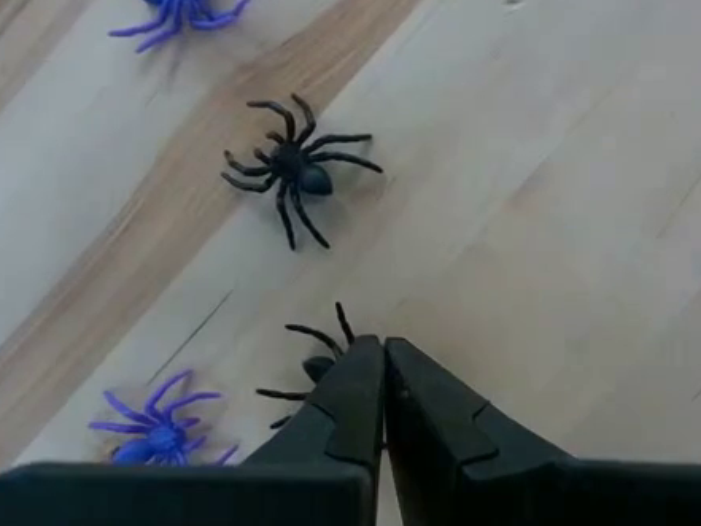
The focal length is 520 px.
The depth of the half-hidden black spider at (309, 366) is 11.3cm.
Pixel (609, 318) lies at a distance from the half-hidden black spider at (309, 366) of about 6.6cm.
Pixel (212, 305) lies at roughly 11.5cm from the camera.
From the lens, pixel (194, 436) is about 11.4cm away.
In camera coordinates, pixel (600, 229) has a depth of 11.3cm.
The estimated depth of pixel (202, 207) from the camera is 11.5cm.
